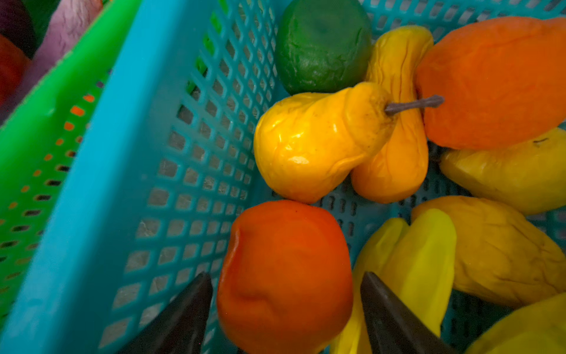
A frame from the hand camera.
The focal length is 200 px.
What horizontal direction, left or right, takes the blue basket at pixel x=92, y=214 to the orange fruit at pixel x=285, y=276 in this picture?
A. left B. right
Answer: B.
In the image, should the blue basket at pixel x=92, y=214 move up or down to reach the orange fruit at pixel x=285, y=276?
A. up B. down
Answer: B.
